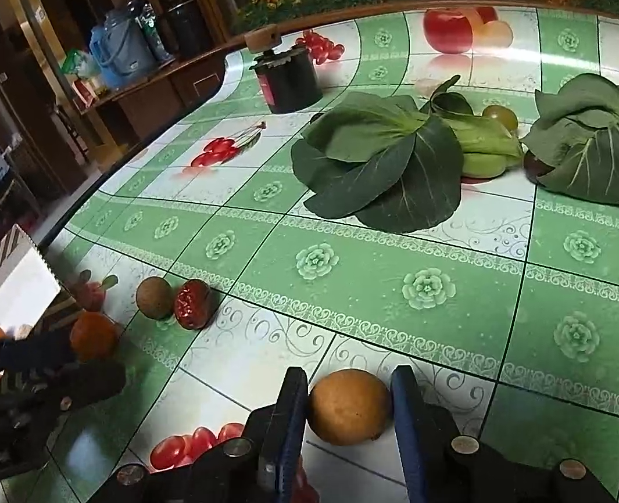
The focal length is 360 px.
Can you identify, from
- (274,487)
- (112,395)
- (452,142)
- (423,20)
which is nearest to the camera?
(274,487)

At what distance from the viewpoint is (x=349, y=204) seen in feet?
0.645

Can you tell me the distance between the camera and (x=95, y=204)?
35.9 cm

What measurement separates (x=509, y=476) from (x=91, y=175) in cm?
404.3

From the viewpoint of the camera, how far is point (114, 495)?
0.183ft

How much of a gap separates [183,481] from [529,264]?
0.157m

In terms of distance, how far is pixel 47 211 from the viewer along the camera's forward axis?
307.6 centimetres

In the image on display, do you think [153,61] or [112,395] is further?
[153,61]

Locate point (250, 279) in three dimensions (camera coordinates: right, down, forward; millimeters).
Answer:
(-32, 15, 188)

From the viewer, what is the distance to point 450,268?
0.153m

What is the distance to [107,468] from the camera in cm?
13.2

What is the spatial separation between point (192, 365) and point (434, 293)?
118mm

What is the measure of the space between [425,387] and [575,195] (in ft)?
0.446

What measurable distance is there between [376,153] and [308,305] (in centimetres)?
9.3

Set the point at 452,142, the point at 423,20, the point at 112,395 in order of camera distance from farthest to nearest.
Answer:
1. the point at 423,20
2. the point at 452,142
3. the point at 112,395

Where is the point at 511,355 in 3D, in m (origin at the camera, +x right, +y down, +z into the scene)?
(0.076, 0.038, 0.115)

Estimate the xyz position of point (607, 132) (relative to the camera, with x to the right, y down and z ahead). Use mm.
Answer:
(151, -68, 131)

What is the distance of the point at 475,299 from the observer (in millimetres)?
137

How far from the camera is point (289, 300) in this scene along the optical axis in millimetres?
169

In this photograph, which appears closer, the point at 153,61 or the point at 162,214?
the point at 162,214

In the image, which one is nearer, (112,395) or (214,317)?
(112,395)

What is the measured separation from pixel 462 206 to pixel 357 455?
136 mm

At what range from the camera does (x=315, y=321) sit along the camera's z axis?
0.511ft
